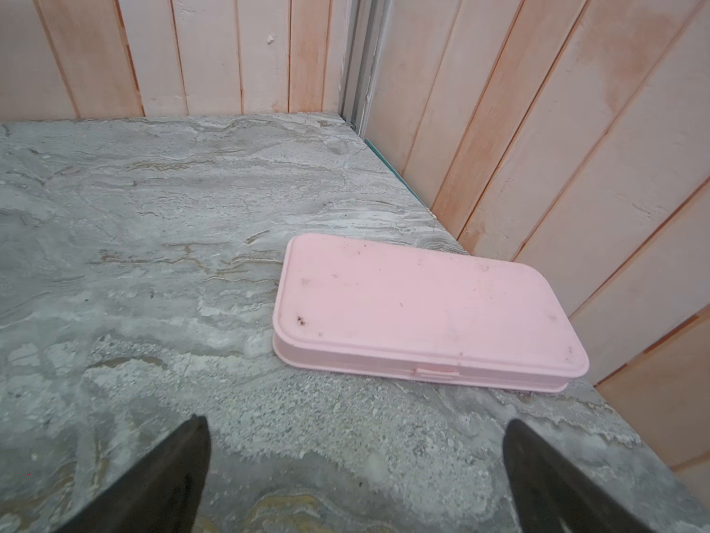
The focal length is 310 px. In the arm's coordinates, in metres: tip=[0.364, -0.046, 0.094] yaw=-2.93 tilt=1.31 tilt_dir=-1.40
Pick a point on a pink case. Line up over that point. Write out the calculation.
Pink case: at (421, 309)
Spot straight below the gripper: (330, 509)
Offset right in the image ≈ 0.050 m
Offset up in the image ≈ 0.096 m
Image right, in the arm's axes = (cos(yaw), sin(yaw)) = (cos(-2.93), sin(-2.93)) = (-0.978, -0.210)
Image up, in the arm's axes = (-sin(yaw), cos(yaw)) = (0.210, -0.978)
Move = offset right × image right + offset up × image up = 0.050 × (-0.978, -0.210) + 0.096 × (0.210, -0.978) = (-0.029, -0.104) m
Target = tip + move = (0.364, -0.046) + (-0.029, -0.104) = (0.335, -0.150) m
Distance to move = √((-0.029)² + (-0.104)²) = 0.108 m
Lined up already (within 0.02 m)? 0.108 ≥ 0.02, so no
